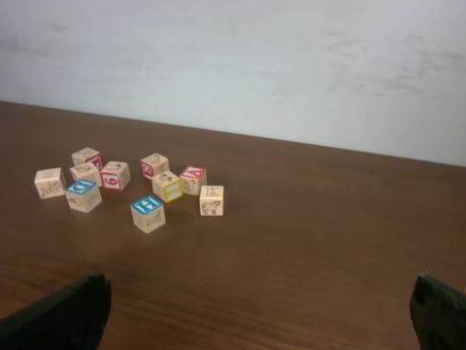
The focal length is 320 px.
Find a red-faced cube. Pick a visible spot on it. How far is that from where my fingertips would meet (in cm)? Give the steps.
Where the fingertips would meet: pixel (258, 289), depth ≈ 9.5 cm
Red-faced cube: pixel (116, 171), depth ≈ 45.6 cm
Ahead = object depth − fingertip depth = 45.6 − 9.5 = 36.1 cm
Right of the fingertips ≈ -20.6 cm
Down from the fingertips ≈ -3.8 cm
Straight-line distance = √(ahead² + right² + down²) = √(36.1² + (-20.6)² + (-3.8)²) = 41.7 cm
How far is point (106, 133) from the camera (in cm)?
62.3
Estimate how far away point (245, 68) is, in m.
0.582
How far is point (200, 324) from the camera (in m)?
0.300
